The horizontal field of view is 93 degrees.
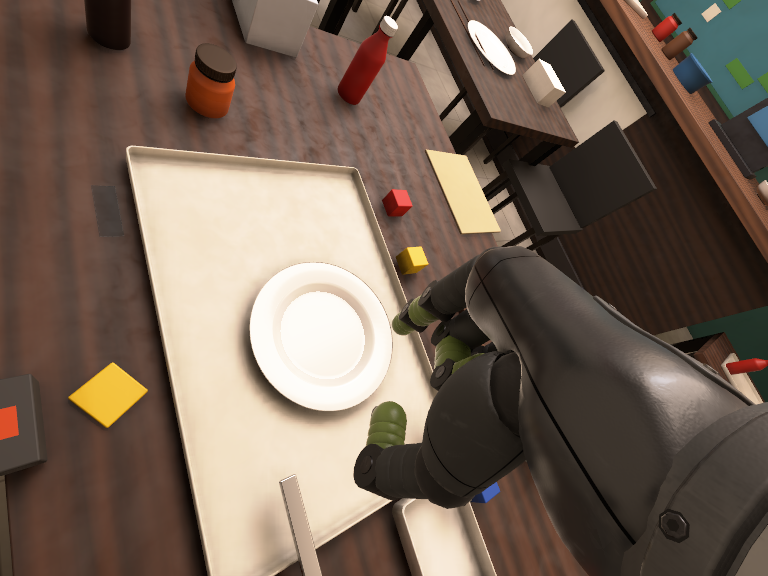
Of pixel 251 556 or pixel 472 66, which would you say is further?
pixel 472 66

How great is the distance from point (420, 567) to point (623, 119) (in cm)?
243.9

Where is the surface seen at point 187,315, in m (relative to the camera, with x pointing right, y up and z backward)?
(-0.252, -0.035, -0.464)

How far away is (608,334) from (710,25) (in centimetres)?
473.7

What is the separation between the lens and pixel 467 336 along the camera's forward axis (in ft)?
0.547

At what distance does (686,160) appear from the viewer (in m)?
1.864

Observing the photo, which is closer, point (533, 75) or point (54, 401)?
point (54, 401)

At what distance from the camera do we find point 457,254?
822 mm

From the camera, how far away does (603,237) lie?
2.209m

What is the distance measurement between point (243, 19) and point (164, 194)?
0.443 metres

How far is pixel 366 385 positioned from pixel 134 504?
0.297 meters

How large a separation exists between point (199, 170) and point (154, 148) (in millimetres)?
62

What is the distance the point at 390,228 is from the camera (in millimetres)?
735

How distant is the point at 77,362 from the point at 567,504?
0.487 metres

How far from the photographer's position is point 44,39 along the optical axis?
1.655ft

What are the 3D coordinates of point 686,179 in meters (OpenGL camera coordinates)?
(1.567, 0.562, -1.873)

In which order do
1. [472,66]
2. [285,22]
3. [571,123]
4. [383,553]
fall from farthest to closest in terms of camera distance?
[571,123] > [472,66] > [285,22] > [383,553]

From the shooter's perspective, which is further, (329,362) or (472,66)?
(472,66)

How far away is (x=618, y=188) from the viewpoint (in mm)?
1726

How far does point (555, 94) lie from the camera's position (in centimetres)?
158.1

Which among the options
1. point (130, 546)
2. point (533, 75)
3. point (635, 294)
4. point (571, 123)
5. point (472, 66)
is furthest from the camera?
point (571, 123)

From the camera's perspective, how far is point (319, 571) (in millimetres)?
393

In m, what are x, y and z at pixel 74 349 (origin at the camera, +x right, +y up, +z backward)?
(-0.336, -0.067, -0.392)
